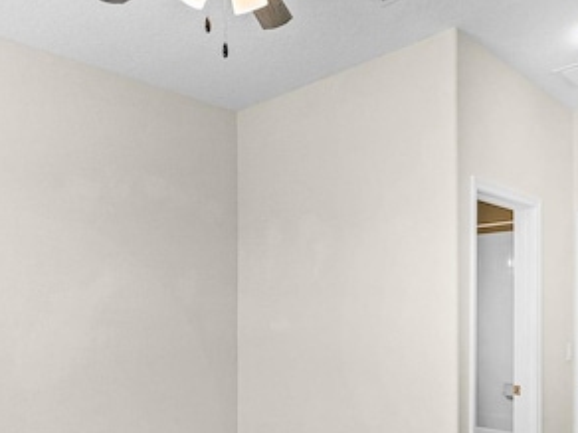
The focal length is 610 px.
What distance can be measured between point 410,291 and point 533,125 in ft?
4.67

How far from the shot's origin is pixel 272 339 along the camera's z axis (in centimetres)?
395

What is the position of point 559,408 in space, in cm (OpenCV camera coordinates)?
(175, 126, 400)

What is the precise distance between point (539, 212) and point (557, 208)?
0.34 metres

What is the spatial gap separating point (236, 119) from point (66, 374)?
6.95 ft

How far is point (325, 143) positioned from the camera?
12.5 feet

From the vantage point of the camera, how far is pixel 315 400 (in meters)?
3.64

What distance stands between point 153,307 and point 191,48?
4.90 feet

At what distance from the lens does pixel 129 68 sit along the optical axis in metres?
3.56

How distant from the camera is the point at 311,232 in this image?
12.5 ft

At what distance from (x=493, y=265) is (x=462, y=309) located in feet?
7.95

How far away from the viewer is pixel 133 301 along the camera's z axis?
139 inches

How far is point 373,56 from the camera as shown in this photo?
353 cm

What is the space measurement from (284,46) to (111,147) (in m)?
1.12

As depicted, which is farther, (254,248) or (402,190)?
(254,248)

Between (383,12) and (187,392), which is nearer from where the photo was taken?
(383,12)

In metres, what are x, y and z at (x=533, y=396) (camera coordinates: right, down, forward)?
(1.47, 1.10, 3.70)

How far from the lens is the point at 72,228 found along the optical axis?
130 inches

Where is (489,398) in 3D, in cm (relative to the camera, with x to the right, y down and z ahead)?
(169, 155, 515)

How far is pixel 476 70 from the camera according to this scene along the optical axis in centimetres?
338

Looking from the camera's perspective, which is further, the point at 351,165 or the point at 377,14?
the point at 351,165
